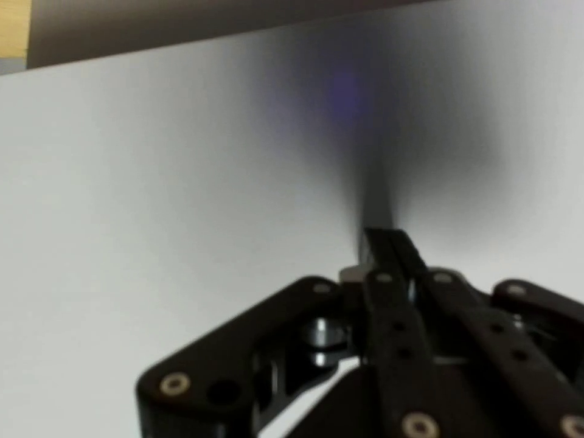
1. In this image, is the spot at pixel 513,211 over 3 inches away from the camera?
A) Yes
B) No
A)
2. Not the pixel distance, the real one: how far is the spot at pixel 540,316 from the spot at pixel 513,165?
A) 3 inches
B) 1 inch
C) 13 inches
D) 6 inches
A)
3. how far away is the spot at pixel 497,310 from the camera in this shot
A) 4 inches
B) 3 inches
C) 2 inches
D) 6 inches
A)
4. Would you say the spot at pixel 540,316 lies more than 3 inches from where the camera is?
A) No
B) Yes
B)
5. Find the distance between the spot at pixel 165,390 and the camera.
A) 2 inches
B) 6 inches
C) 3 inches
C)
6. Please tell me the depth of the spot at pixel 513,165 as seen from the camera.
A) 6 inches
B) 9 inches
A)
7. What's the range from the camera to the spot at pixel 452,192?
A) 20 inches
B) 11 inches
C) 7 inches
C)
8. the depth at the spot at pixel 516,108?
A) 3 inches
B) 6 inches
B)
